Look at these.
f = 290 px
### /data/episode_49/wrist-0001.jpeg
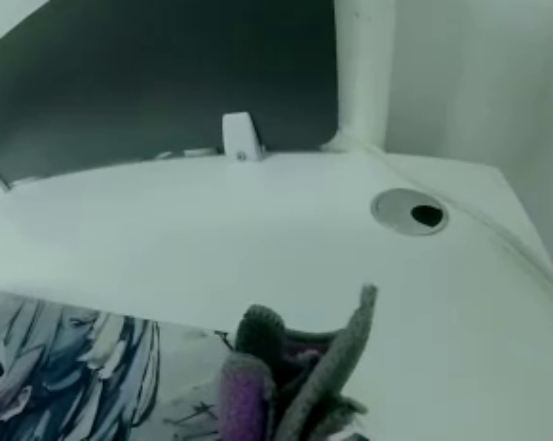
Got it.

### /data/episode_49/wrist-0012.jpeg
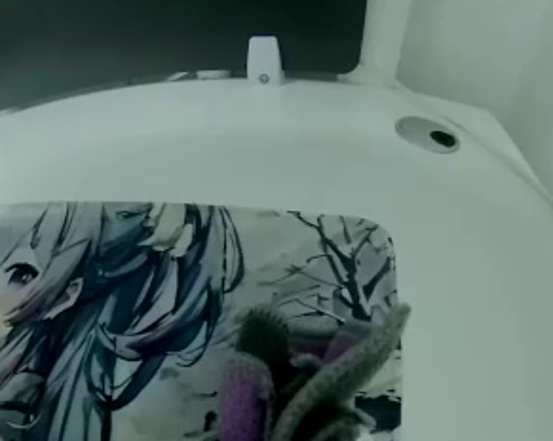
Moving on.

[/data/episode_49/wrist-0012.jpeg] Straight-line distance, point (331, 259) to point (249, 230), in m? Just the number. 0.055
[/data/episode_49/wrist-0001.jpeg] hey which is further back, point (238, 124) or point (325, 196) point (238, 124)
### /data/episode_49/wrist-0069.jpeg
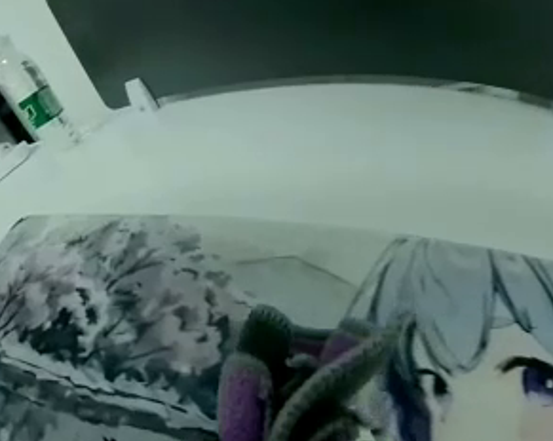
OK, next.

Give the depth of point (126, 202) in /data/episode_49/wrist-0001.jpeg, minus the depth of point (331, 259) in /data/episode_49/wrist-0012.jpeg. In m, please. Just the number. 0.159
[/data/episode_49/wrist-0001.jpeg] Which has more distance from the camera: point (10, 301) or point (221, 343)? point (10, 301)
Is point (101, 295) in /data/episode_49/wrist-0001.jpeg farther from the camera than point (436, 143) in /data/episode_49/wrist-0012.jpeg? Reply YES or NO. NO
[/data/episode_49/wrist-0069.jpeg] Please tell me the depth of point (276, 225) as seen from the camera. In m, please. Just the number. 0.198
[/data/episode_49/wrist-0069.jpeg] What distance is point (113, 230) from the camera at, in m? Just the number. 0.239
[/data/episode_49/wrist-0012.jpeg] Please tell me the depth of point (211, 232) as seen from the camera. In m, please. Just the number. 0.186
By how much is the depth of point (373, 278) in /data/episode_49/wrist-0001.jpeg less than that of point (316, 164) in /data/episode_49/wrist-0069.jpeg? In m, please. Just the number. 0.056
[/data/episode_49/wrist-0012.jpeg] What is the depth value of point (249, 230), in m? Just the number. 0.187
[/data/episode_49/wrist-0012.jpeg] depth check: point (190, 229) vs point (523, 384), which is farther point (190, 229)
